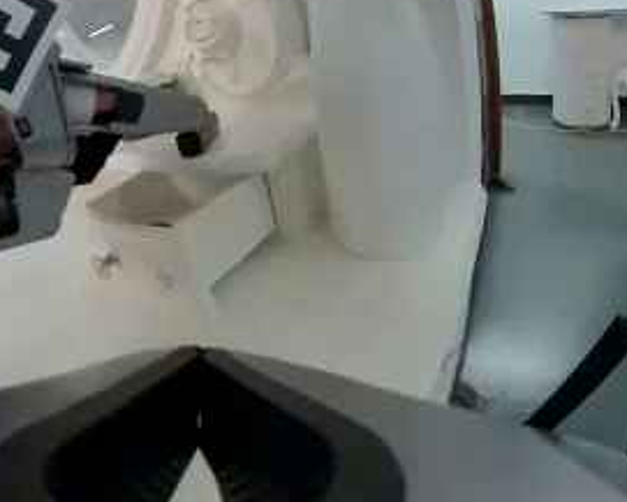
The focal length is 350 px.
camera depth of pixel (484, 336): 1230mm
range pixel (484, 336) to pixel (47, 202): 1341mm
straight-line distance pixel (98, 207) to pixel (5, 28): 196mm
